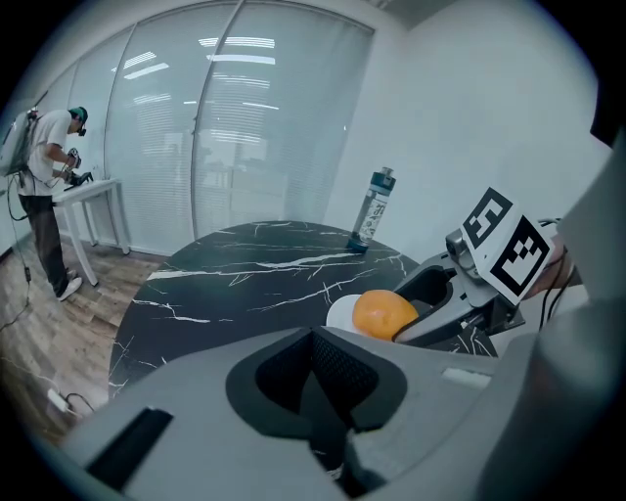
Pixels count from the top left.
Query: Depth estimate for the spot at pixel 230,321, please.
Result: 0.167 m
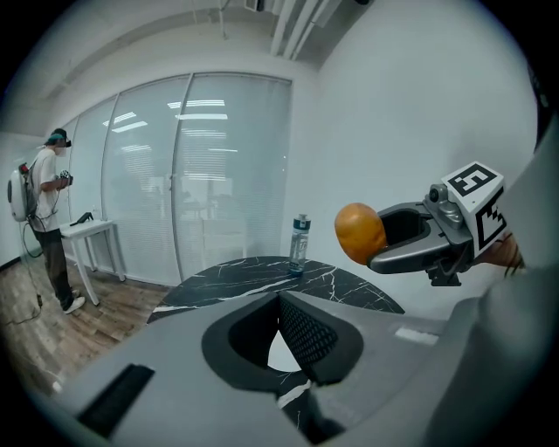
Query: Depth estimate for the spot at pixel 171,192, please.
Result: 1.035 m
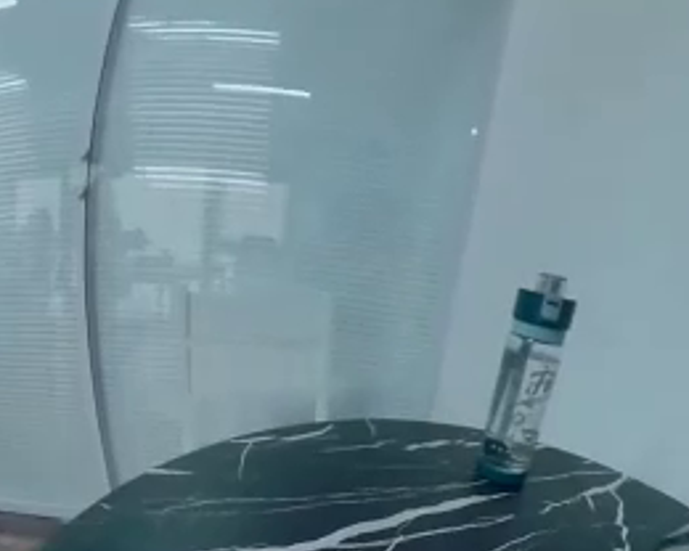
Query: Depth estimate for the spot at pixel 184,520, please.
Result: 0.326 m
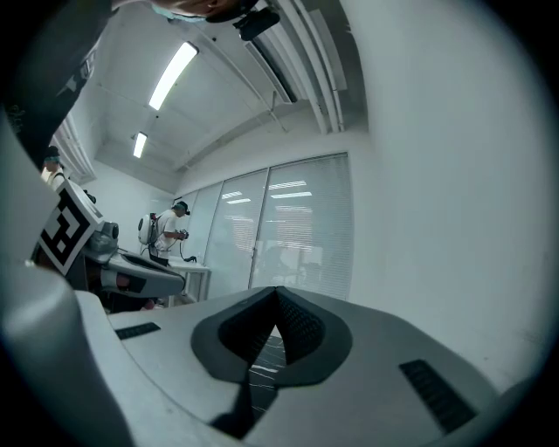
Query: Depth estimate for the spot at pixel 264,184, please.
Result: 1.828 m
